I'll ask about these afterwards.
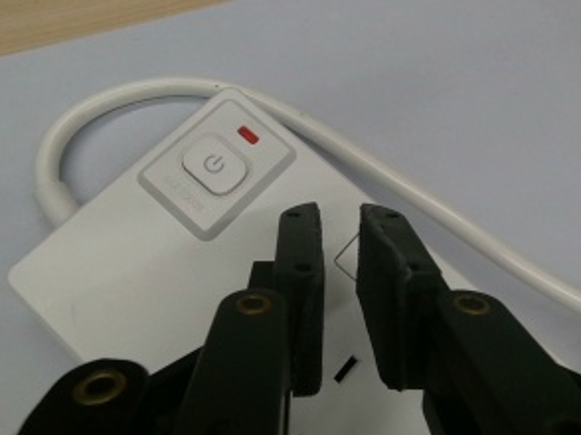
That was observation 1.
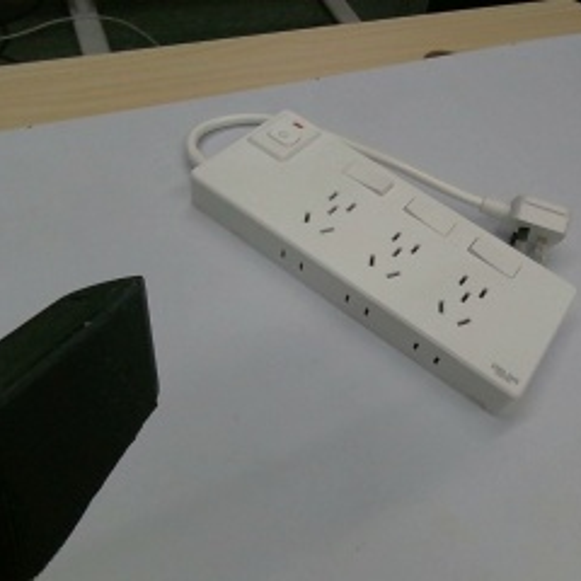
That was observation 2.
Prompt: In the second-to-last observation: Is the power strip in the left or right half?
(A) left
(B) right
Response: A

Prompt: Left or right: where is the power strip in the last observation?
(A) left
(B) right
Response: B

